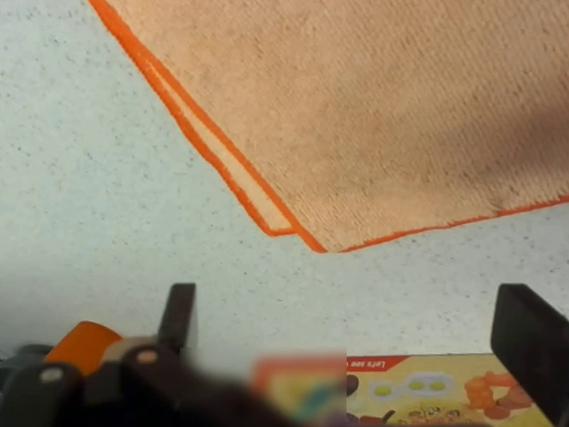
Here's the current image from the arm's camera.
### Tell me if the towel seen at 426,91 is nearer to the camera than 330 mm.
yes

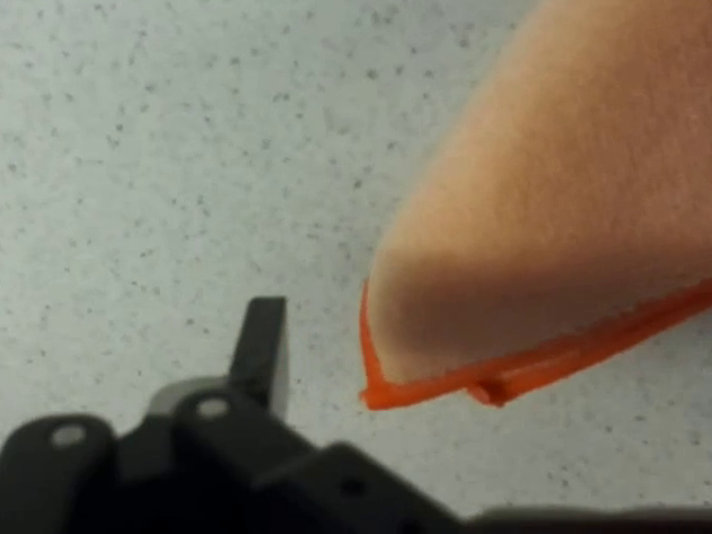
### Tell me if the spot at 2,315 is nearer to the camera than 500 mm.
yes

